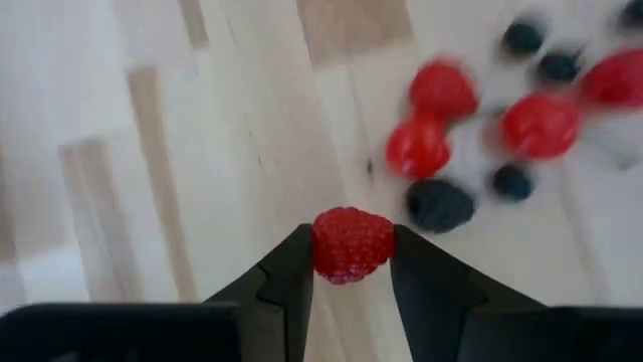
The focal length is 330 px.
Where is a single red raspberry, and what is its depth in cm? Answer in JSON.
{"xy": [352, 242], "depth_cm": 8.8}
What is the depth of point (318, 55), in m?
0.139
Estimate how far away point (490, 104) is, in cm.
13.1
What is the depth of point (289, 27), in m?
0.141
